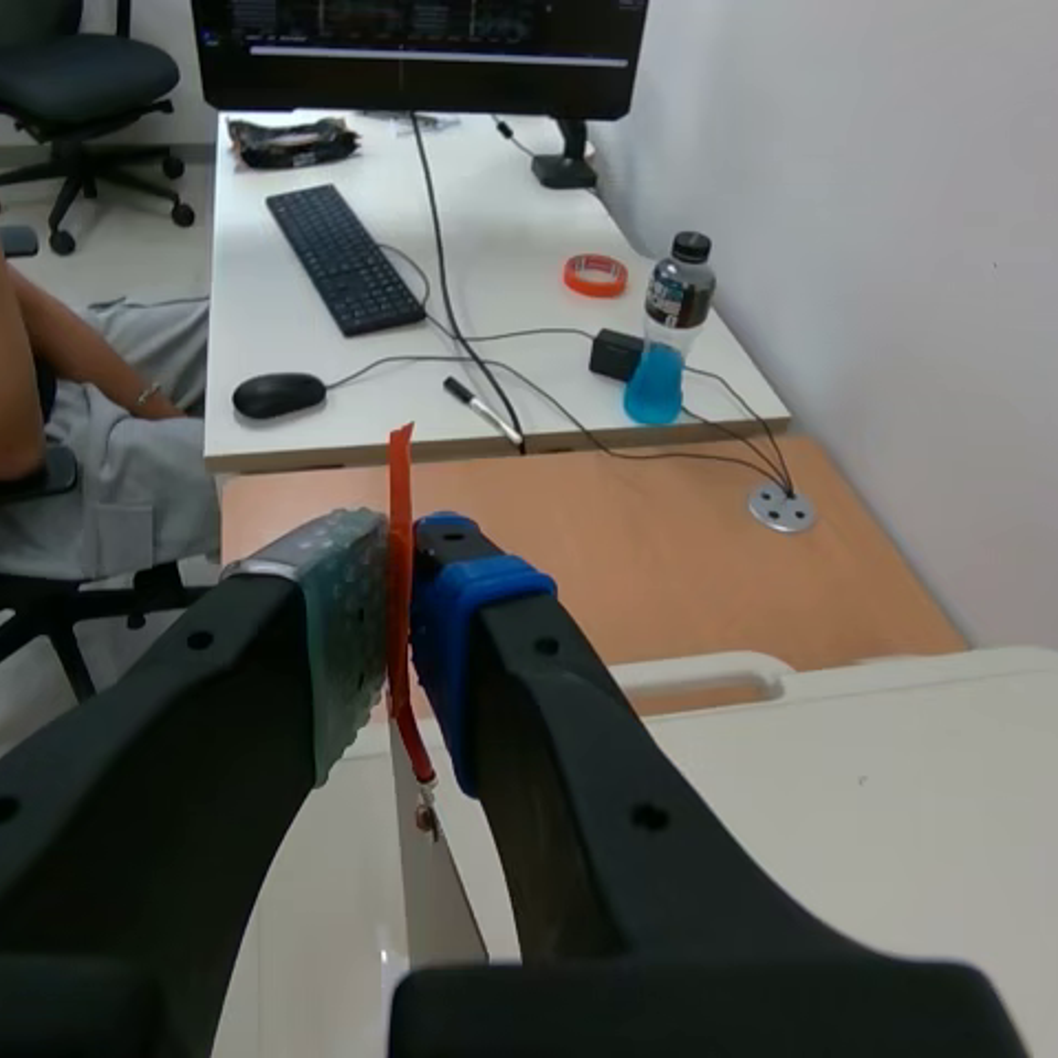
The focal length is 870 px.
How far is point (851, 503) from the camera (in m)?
0.94
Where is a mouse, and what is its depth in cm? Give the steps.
Location: (272, 395)
Opposite edges: (234, 397), (325, 397)
Span in pixels = 325 − 234 = 91 px
Actual span ≈ 9.9 cm
Distance = focal length × actual span / span in pixels = 870 × 9.9 / 91 = 94.6 cm
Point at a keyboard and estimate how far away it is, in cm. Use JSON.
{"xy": [364, 292], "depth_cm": 113.9}
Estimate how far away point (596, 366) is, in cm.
106.3
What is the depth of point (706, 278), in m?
0.88
